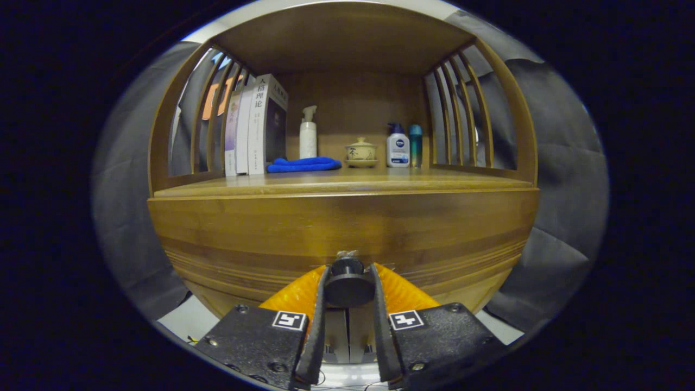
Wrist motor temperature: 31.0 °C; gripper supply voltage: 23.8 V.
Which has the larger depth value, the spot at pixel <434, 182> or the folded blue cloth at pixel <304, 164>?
The folded blue cloth lies farther out.
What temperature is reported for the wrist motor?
The wrist motor temperature is reported as 31.0 °C.
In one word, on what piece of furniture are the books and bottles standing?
Cabinet
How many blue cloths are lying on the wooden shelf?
There is one blue cloth on the shelf.
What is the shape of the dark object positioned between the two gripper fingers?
Round, like a cylinder
